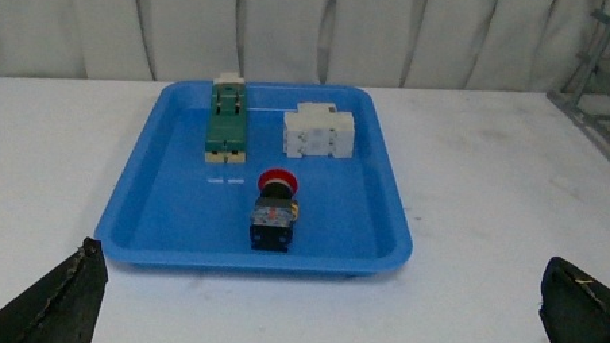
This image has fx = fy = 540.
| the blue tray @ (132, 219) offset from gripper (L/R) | Left: 13.0 centimetres |
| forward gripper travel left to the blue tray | 31.5 centimetres |
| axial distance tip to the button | 30.9 centimetres |
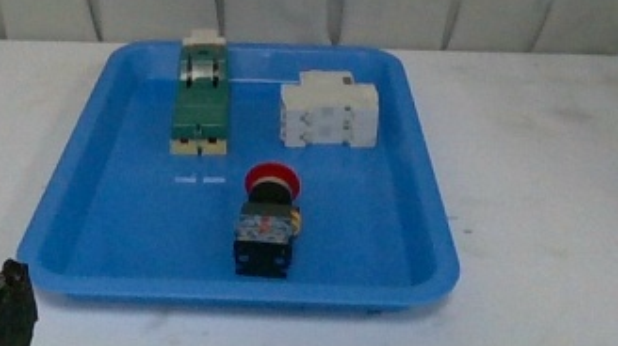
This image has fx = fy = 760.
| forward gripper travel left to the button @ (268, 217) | 30.9 centimetres |
